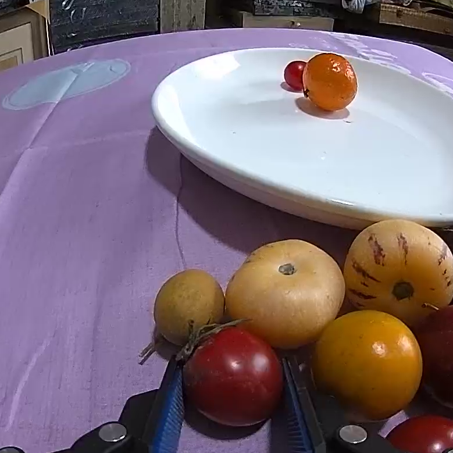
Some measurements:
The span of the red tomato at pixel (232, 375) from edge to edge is 3.2cm.
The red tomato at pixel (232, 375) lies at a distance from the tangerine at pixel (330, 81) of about 23.1cm.
